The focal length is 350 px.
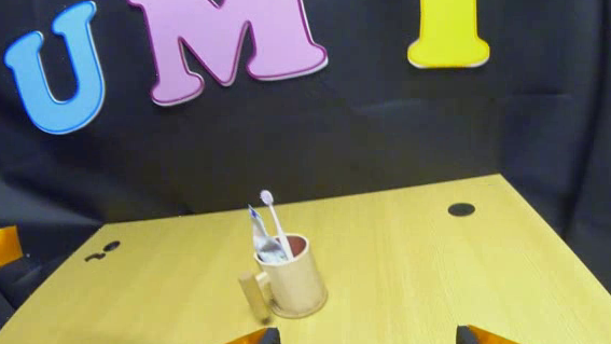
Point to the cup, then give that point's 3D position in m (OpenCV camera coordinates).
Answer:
(294, 288), at (-0.017, 0.173, 0.434)

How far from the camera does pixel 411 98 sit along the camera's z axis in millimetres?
633

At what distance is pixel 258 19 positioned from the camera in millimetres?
570

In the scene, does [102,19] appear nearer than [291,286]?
No

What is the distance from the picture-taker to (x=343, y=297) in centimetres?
46.8

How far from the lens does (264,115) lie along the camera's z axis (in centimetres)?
67.4

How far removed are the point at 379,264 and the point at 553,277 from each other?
0.270 meters

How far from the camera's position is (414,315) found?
0.396 metres

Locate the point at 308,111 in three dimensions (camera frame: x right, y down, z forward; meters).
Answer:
(0.005, -0.133, 0.664)

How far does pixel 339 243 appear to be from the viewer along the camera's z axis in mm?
607

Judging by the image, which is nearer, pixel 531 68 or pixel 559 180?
pixel 531 68

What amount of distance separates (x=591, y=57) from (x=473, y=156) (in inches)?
15.01

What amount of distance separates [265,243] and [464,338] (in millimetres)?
351

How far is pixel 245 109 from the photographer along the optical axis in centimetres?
66.6

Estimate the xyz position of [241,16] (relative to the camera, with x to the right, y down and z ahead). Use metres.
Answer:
(-0.124, -0.318, 0.566)

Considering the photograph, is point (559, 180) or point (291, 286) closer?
point (291, 286)

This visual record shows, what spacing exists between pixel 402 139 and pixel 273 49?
12.81 inches

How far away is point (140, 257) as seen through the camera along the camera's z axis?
0.697 meters
